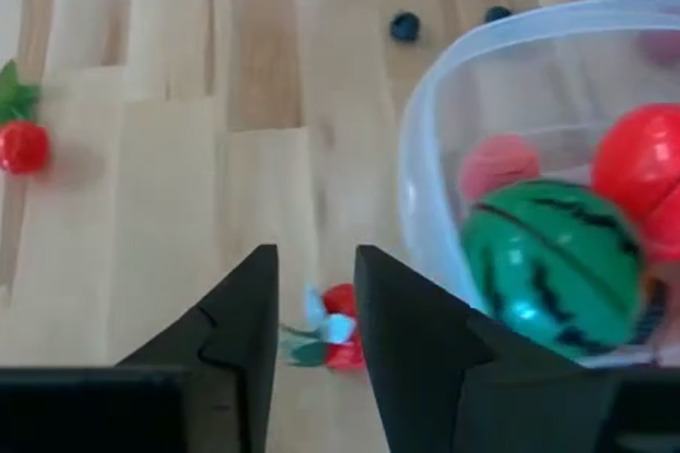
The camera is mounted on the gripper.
In this photo, which edge of the green watermelon faces toward the strawberry seen at (x=337, y=352): left or right? left
Pushing it away from the image centre, which direction does the green watermelon go: left or right? right
